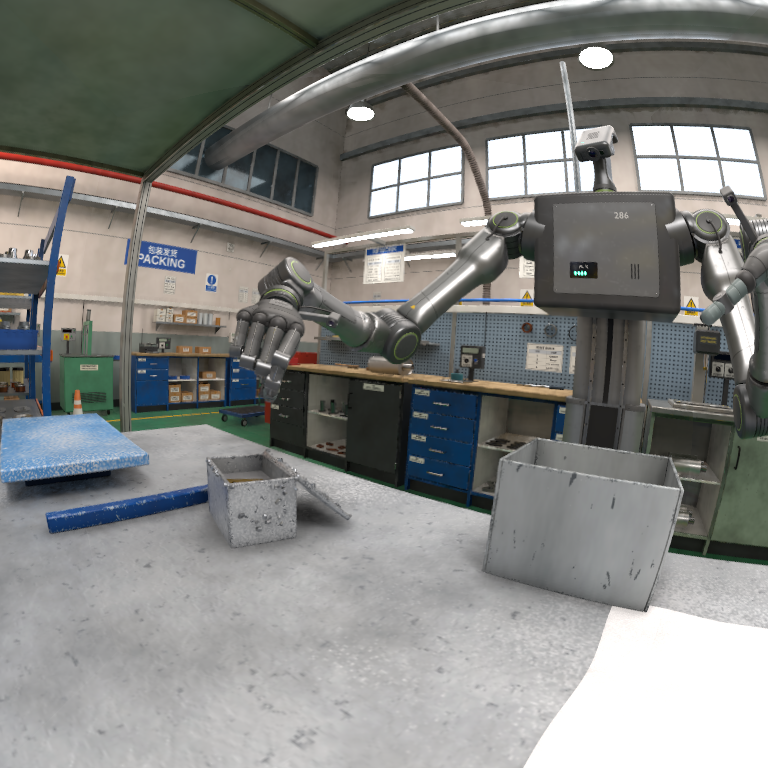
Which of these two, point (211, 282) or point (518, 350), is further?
point (211, 282)

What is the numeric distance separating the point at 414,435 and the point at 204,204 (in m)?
5.716

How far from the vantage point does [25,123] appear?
53.01 inches

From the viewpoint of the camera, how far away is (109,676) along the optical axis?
185 millimetres

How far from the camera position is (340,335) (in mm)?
774

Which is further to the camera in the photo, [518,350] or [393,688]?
[518,350]

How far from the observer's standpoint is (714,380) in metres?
2.127

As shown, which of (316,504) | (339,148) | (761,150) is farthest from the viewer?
(339,148)

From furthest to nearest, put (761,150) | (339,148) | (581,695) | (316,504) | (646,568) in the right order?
(339,148) > (761,150) > (316,504) > (646,568) > (581,695)

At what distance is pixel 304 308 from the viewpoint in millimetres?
681

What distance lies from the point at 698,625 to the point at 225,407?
254.21 inches

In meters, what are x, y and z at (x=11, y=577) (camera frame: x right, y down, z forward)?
(-0.388, 0.202, 0.243)

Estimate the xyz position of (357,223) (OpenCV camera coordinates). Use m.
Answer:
(-0.581, -3.521, 8.162)

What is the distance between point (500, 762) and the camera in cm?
15.9

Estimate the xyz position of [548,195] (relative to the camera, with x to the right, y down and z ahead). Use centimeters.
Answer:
(40.8, -46.7, 84.4)

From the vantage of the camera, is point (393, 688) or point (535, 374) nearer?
point (393, 688)

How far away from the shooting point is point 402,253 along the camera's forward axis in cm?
369.9

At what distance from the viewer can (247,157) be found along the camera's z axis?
6.353 m

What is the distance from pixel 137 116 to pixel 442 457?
3.045 metres

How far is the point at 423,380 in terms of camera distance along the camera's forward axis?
2.751 meters

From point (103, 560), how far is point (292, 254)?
802.4 centimetres

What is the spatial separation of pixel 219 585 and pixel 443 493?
2.569m

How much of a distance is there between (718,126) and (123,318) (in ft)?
27.207
